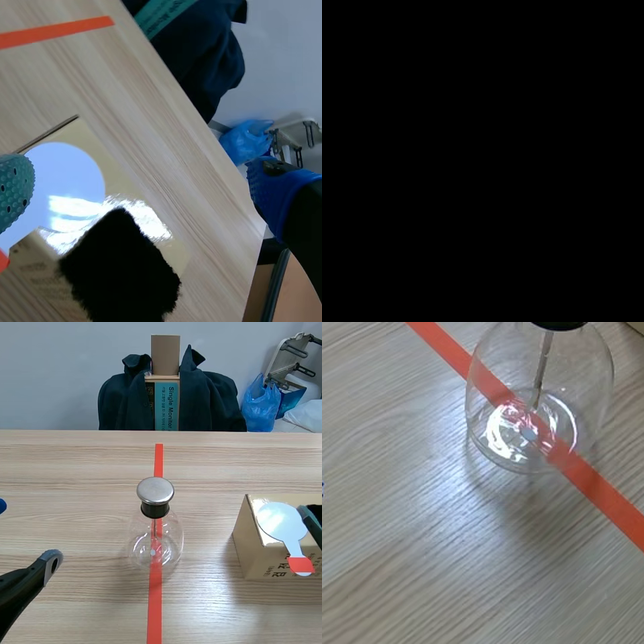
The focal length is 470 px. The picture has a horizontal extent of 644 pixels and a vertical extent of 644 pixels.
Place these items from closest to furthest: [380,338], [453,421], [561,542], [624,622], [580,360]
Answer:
[580,360] → [624,622] → [561,542] → [453,421] → [380,338]

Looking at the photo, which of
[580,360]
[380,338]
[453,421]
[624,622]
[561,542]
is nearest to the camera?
[580,360]

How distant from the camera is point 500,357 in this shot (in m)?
0.27

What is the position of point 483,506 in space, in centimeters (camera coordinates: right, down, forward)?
(0.0, 1.6, 31.7)

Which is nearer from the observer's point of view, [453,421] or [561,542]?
[561,542]

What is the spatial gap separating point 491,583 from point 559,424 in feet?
0.35

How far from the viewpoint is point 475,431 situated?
1.080ft

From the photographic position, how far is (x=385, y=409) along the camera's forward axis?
0.35m

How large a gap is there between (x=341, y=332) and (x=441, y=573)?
23.1 cm

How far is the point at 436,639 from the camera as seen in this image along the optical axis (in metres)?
0.28

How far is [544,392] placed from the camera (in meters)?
0.27

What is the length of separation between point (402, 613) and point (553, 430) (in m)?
0.14

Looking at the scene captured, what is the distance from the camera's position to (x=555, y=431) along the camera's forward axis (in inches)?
11.35

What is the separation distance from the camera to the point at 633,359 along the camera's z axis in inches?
15.19

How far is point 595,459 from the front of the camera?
33.9 cm

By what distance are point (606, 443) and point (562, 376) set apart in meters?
0.10

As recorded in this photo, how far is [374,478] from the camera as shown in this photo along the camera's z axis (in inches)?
12.78

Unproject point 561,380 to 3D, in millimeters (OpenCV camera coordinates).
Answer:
(44, -58, 265)

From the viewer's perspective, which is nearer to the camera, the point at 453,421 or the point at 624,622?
the point at 624,622

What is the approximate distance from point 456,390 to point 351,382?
8.5 cm

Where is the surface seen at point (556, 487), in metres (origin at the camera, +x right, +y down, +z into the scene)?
(0.051, 0.003, 0.326)
